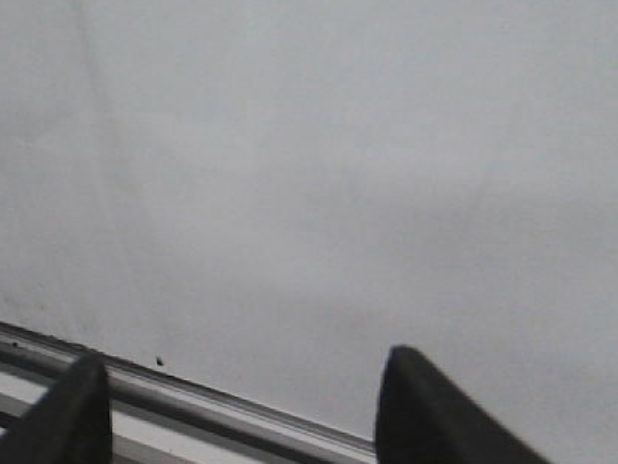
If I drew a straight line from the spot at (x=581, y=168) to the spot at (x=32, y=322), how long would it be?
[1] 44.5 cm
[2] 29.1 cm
[2] 29.1 cm
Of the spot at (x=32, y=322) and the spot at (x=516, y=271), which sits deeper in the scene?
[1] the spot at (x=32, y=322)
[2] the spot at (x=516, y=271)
[1] the spot at (x=32, y=322)
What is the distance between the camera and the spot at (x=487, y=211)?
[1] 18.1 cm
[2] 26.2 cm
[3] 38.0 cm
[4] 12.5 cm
[2] 26.2 cm
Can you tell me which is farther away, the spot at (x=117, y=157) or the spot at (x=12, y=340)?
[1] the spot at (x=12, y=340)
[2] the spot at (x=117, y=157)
[1] the spot at (x=12, y=340)
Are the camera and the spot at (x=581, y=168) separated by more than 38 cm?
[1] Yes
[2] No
[2] No
